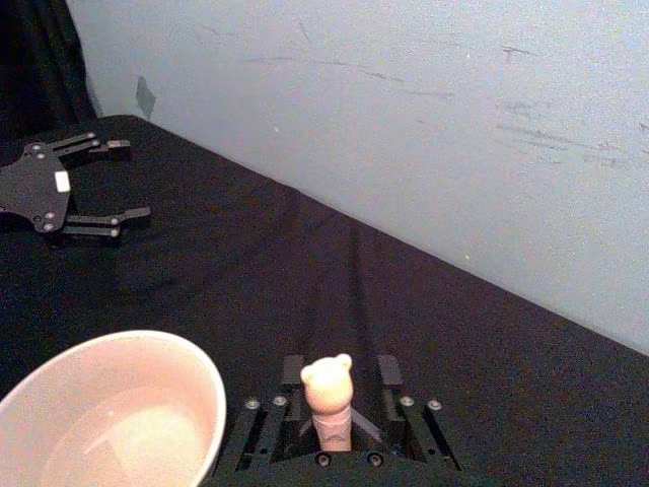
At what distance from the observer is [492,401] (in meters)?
0.313

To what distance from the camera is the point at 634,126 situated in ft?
0.944

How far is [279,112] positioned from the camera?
0.515 meters

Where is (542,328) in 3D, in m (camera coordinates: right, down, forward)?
(0.205, 0.079, 0.370)

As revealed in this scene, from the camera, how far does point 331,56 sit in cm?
42.6

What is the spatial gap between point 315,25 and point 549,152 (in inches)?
10.45

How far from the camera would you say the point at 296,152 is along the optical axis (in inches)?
20.85

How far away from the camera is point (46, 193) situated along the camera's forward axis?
29.3 centimetres

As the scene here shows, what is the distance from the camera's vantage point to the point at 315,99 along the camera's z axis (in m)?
0.468

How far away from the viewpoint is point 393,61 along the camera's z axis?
1.258 ft

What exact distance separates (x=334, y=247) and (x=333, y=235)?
0.067ft

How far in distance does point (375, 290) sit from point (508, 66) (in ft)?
0.756

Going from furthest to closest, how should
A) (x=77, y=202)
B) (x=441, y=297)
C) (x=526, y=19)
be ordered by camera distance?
(x=77, y=202) → (x=441, y=297) → (x=526, y=19)

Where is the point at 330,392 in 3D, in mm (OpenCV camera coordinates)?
(3, 52, 139)

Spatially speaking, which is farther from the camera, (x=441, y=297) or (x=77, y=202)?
(x=77, y=202)

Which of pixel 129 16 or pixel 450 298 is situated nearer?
pixel 450 298

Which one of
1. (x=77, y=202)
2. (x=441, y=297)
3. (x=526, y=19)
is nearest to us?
(x=526, y=19)

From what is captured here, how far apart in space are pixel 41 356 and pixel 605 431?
0.453 meters

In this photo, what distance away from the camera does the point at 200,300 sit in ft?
1.284

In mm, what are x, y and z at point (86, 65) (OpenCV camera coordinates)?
(-479, -363, 806)

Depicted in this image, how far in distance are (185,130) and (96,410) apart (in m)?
0.519

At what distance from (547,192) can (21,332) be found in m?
0.482

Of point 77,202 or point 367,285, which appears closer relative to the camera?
point 367,285
